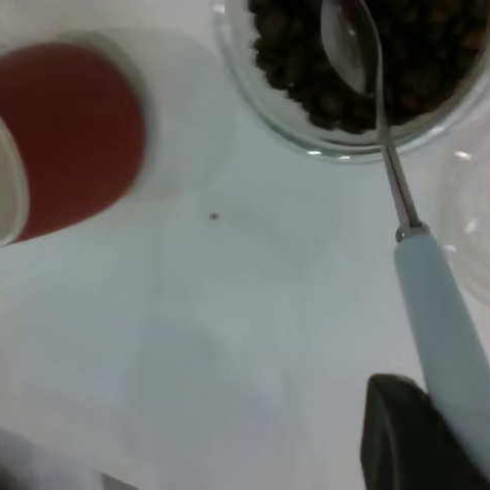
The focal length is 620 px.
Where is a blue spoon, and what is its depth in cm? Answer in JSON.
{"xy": [436, 295], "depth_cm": 11.5}
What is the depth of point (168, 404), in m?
0.420
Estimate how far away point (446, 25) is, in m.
0.181
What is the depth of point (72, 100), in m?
0.290
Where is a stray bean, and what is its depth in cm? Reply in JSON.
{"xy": [214, 214], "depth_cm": 33.1}
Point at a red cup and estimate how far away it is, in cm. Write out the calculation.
Location: (38, 138)
Opposite edges: (16, 50), (49, 233)
Apparent size = sqrt((49 - 16)**2 + (233 - 50)**2) = 186 px
Physical size ~ 8.9 cm
Depth = focal length * physical size / apparent size = 620 * 8.9 / 186 = 29.7 cm
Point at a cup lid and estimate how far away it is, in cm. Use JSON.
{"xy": [488, 225], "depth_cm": 25.5}
